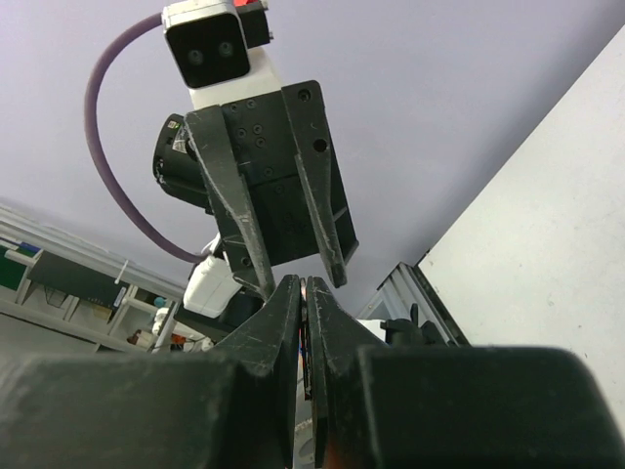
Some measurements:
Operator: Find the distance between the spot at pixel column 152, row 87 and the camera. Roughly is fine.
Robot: Relative to the camera, the spot at pixel column 152, row 87 sits at a depth of 64 centimeters.
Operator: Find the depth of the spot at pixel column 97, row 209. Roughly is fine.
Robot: The distance from the camera to the spot at pixel column 97, row 209 comes out to 74 centimeters.
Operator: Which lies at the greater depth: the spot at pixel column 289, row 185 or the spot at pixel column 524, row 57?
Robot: Checking the spot at pixel column 289, row 185 against the spot at pixel column 524, row 57, the farther from the camera turns out to be the spot at pixel column 524, row 57.
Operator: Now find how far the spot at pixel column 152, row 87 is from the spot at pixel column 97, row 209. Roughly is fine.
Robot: The real-world distance between the spot at pixel column 97, row 209 and the spot at pixel column 152, row 87 is approximately 26 centimeters.
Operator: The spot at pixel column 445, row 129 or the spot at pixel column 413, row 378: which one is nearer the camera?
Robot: Between the spot at pixel column 413, row 378 and the spot at pixel column 445, row 129, the nearer to the camera turns out to be the spot at pixel column 413, row 378.
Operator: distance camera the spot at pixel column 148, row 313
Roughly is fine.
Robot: In this image, the depth of the spot at pixel column 148, row 313 is roughly 265 centimeters.
